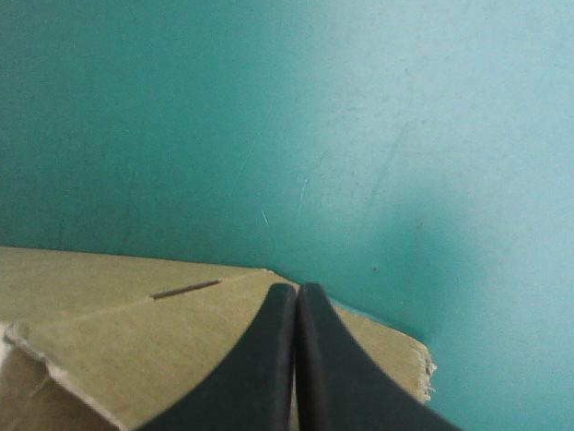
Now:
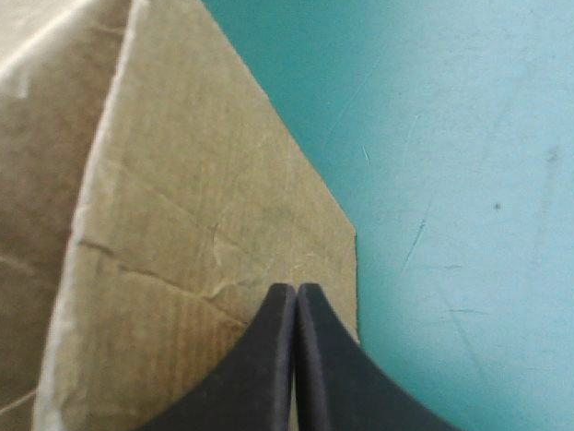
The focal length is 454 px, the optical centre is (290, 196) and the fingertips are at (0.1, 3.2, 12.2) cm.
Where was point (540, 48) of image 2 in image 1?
[410, 111]
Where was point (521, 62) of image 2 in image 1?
[395, 127]
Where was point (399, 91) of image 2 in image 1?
[289, 154]
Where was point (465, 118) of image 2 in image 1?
[347, 184]
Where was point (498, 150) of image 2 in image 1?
[376, 217]
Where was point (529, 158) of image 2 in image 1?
[400, 225]
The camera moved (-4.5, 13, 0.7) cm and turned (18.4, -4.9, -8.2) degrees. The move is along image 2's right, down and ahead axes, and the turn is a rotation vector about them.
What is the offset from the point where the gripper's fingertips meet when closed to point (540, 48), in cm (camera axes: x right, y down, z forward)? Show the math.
In image 1: (410, 111)
Lens distortion: small
With the camera's turn undone = (410, 111) rotated by (-18.4, 4.9, 8.2) degrees = (453, 279)
Disparity in y = 279 - 48 = 231 px
Pixels from centre = 279 - 196 = 83 px
Depth = (focal length × move down - pixels from centre × move ahead) / disparity = (454 × 13 - 83 × 0.7) / 231 = (5902 - 58.1) / 231 = 5843.9 / 231 = 25.3 cm
Right of the camera ≈ 13.8 cm
Down from the camera ≈ -8.1 cm
From the fingertips = (right, down, depth) - fingertips = (13.8, -8.1, 25.3) - (0.1, 3.2, 12.2) = (13.7, -11.3, 13.1) cm
If I closed now, would that point be between the fingertips? no
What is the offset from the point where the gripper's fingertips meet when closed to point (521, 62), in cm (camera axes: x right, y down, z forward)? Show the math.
In image 1: (395, 127)
Lens distortion: small
With the camera's turn undone = (395, 127) rotated by (-18.4, 4.9, 8.2) degrees = (437, 293)
Disparity in y = 293 - 62 = 231 px
Pixels from centre = 293 - 196 = 97 px
Depth = (focal length × move down - pixels from centre × move ahead) / disparity = (454 × 13 - 97 × 0.7) / 231 = (5902 - 67.9) / 231 = 5834.1 / 231 = 25.3 cm
Right of the camera ≈ 12.8 cm
Down from the camera ≈ -7.3 cm
From the fingertips = (right, down, depth) - fingertips = (12.8, -7.3, 25.3) - (0.1, 3.2, 12.2) = (12.7, -10.5, 13.1) cm
If I closed now, would that point be between the fingertips? no
